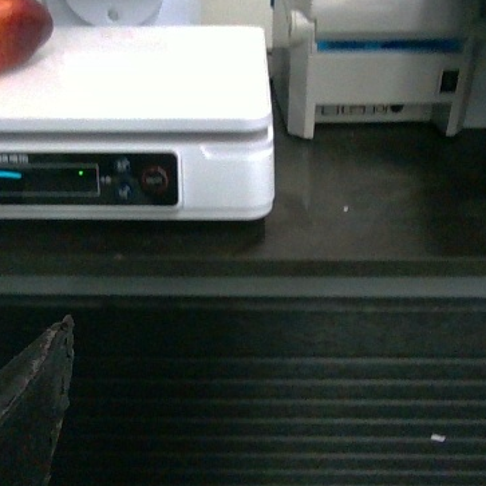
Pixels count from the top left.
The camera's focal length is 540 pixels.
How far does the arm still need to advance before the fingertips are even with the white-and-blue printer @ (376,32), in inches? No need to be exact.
Around 17 in forward.
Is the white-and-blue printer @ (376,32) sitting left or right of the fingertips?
That's right.
